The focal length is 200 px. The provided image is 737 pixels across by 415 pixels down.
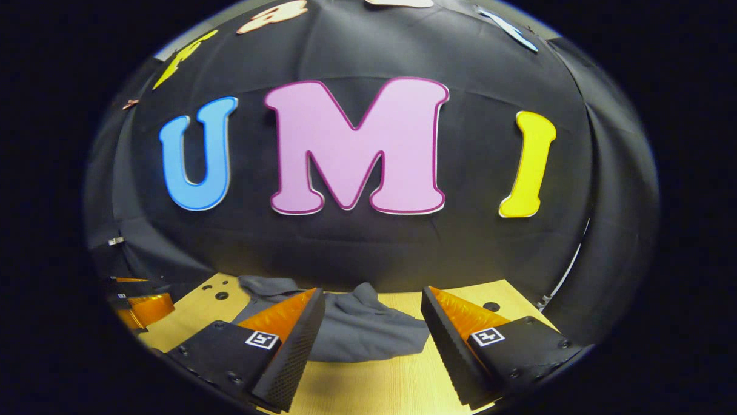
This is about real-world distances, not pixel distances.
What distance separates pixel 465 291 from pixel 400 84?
687mm

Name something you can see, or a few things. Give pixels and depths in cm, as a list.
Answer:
- garment (357,328): 40.9 cm

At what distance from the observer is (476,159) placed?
36.1 cm

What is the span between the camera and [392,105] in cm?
31.9

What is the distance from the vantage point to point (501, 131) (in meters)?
0.332

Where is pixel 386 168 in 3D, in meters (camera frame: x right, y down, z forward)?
(0.034, -0.085, 0.367)

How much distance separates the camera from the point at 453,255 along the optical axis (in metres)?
0.473

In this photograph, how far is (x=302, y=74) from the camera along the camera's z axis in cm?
28.6

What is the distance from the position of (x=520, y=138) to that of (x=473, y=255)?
0.376 meters

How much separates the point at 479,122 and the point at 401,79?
191 millimetres

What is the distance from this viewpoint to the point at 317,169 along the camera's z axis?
0.358 m

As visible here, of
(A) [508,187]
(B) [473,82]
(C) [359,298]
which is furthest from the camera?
(C) [359,298]

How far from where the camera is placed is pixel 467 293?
0.527 m

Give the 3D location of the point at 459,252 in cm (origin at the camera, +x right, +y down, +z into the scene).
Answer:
(24.3, 13.7, 47.0)

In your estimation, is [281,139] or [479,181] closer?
[281,139]

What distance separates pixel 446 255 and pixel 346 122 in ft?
1.421

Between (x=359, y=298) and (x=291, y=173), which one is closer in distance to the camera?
(x=291, y=173)

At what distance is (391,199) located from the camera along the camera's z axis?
1.290ft
